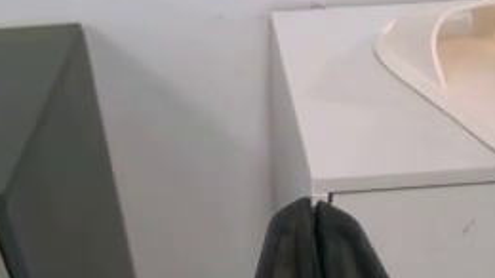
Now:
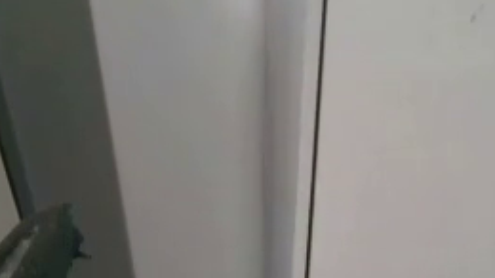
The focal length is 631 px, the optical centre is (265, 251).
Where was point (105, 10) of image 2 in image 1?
[122, 145]
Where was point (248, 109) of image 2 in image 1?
[258, 221]
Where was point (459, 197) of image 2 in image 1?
out of view
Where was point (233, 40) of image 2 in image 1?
[243, 165]
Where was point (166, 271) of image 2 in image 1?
out of view
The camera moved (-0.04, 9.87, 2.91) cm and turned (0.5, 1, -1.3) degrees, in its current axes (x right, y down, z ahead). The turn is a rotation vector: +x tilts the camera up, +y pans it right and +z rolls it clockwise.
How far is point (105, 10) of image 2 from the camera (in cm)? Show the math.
Match in image 1: (122, 145)
Lens distortion: small
Corrected for the turn = (122, 145) rotated by (-0.5, -1, 1.3) degrees = (113, 147)
Parallax in y = 147 - 10 = 137 px
Pixels from centre = 147 - 251 = -104 px
Depth = (focal length * move down - pixels from centre * move ahead) / parallax = (631 * 9.87 - (-104) * 2.91) / 137 = (6227.97 - (-302.64)) / 137 = 6530.61 / 137 = 47.7 cm
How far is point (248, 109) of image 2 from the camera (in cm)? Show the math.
Match in image 1: (258, 221)
Lens distortion: small
Corrected for the turn = (258, 221) rotated by (-0.5, -1, 1.3) degrees = (248, 226)
Parallax in y = 226 - 109 = 117 px
Pixels from centre = 226 - 251 = -25 px
Depth = (focal length * move down - pixels from centre * move ahead) / parallax = (631 * 9.87 - (-25) * 2.91) / 117 = (6227.97 - (-72.75)) / 117 = 6300.72 / 117 = 53.9 cm
